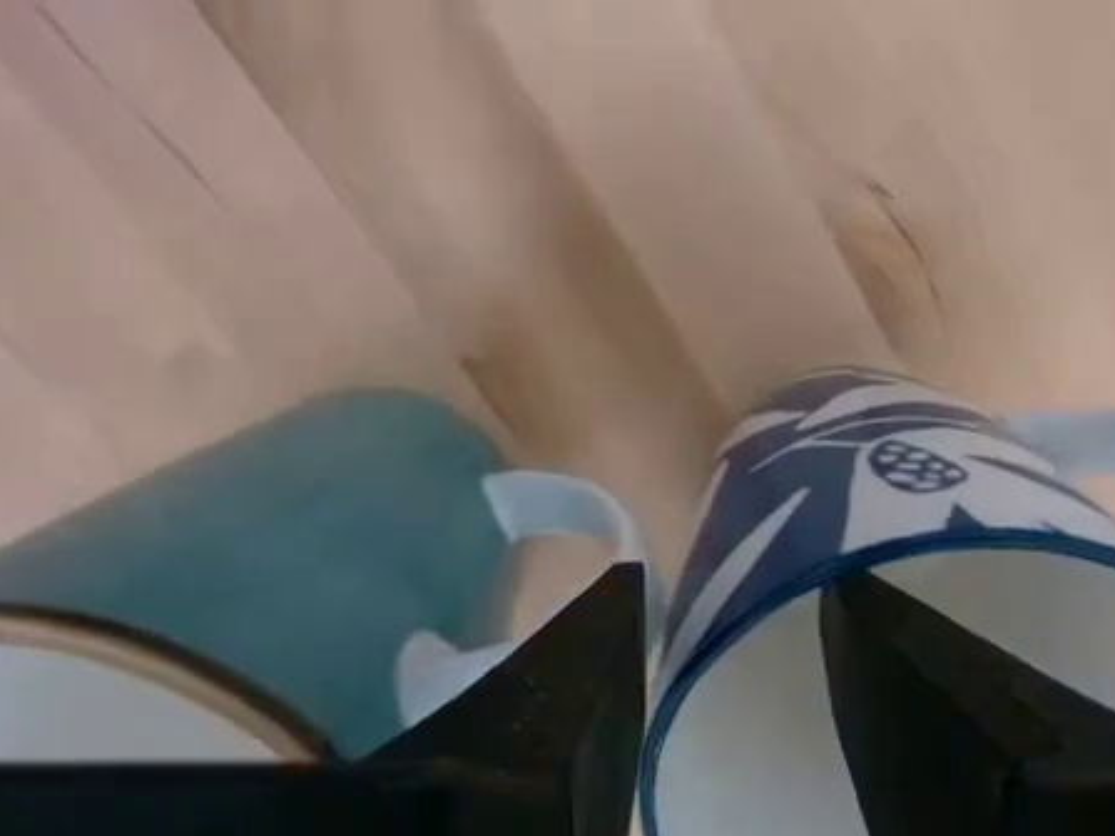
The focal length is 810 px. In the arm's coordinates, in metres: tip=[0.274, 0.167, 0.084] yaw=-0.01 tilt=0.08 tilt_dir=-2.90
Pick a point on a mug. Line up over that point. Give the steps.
Mug: at (879, 481)
Where the gripper would land: (743, 389)
Gap right in the image: about 0.017 m
Gap up in the image: about 0.014 m (measured parallel to the ground, though from here the point appears below the landing spot)
Image right, in the arm's axes = (cos(yaw), sin(yaw)) = (cos(-0.01), sin(-0.01)) = (1.000, -0.010)
Image up, in the arm's axes = (-sin(yaw), cos(yaw)) = (0.010, 1.000)
Move = gap right * image right + gap up * image up = 0.017 * (1.000, -0.010) + 0.014 * (0.010, 1.000) = (0.017, 0.014) m
New position = tip + move = (0.274, 0.167) + (0.017, 0.014) = (0.291, 0.181) m
Distance to move = sqrt(0.017^2 + 0.014^2) = 0.022 m
Lined up to begin with (within 0.02 m)? 0.022 >= 0.02, so no
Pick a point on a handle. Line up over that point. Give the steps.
Handle: at (541, 501)
Where the gripper would land: (743, 389)
Gap right in the image: about -0.044 m
Gap up in the image: about -0.018 m
Image right, in the arm's axes = (cos(yaw), sin(yaw)) = (cos(-0.01), sin(-0.01)) = (1.000, -0.010)
Image up, in the arm's axes = (-sin(yaw), cos(yaw)) = (0.010, 1.000)
Move = gap right * image right + gap up * image up = -0.044 * (1.000, -0.010) + (-0.018) * (0.010, 1.000) = (-0.044, -0.018) m
New position = tip + move = (0.274, 0.167) + (-0.044, -0.018) = (0.230, 0.149) m
Distance to move = sqrt((-0.044)^2 + (-0.018)^2) = 0.048 m
Lined up to begin with (within 0.02 m)? 0.048 >= 0.02, so no
